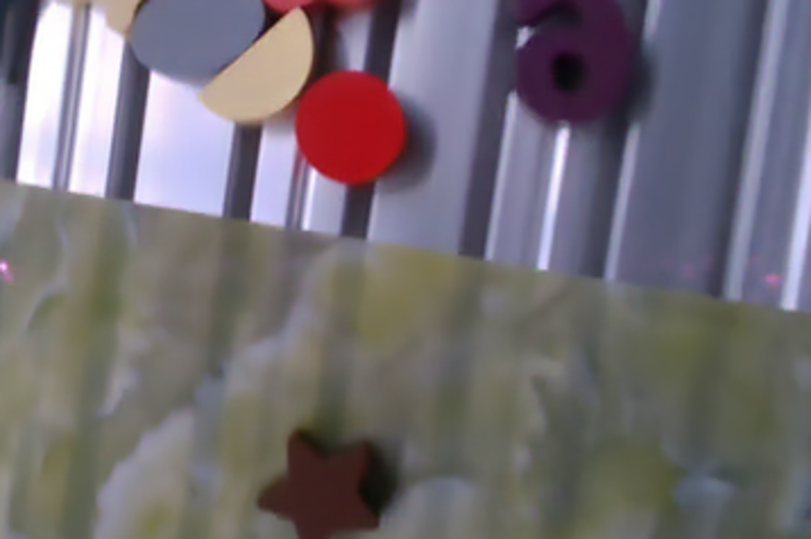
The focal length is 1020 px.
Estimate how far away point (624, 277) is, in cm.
33.5
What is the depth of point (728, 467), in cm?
33.3
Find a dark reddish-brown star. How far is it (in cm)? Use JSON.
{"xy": [316, 497], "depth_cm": 32.7}
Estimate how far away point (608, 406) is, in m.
0.334
